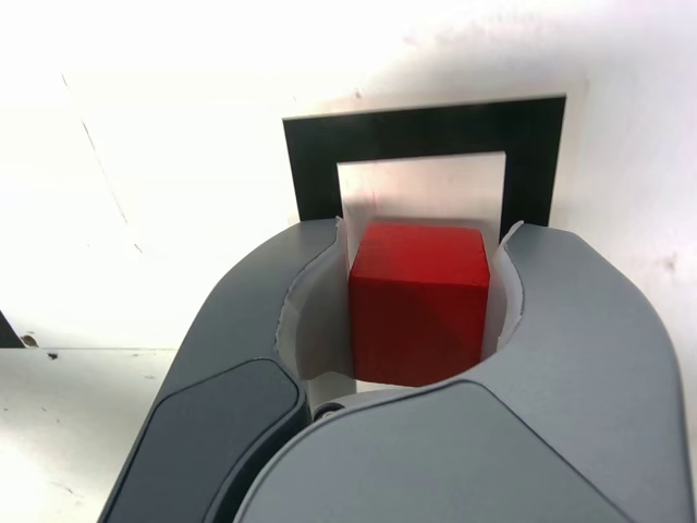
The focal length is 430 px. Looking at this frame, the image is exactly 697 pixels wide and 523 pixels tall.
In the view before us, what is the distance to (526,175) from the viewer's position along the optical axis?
0.155 meters

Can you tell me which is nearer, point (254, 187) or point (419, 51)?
point (419, 51)

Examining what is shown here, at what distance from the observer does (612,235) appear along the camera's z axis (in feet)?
0.536

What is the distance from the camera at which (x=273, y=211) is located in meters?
0.174

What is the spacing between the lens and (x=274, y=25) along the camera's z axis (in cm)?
13.9

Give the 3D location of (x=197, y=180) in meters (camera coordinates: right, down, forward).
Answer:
(-0.060, -0.033, 0.171)

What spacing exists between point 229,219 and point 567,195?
0.438 feet

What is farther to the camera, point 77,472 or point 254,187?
point 77,472

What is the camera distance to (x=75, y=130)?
0.166 metres

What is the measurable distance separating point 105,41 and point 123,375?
17.1 centimetres

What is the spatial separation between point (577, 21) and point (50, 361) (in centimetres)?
29.2

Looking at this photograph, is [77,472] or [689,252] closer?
[689,252]

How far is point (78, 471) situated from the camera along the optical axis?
0.294 meters

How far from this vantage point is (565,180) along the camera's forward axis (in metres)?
0.154

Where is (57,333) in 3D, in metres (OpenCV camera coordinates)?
(-0.155, 0.039, 0.226)

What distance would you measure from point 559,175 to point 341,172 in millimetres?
80

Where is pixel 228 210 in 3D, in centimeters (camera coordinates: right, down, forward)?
(-4.9, -2.1, 17.6)

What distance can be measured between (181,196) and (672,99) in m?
0.181

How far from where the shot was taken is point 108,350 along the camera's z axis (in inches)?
8.98

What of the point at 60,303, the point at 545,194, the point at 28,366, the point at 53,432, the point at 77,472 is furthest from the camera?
the point at 77,472

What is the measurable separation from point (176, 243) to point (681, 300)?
0.706 ft

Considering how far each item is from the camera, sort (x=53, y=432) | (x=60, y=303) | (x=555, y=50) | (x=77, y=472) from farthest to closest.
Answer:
1. (x=77, y=472)
2. (x=53, y=432)
3. (x=60, y=303)
4. (x=555, y=50)

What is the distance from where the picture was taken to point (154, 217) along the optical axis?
0.598ft
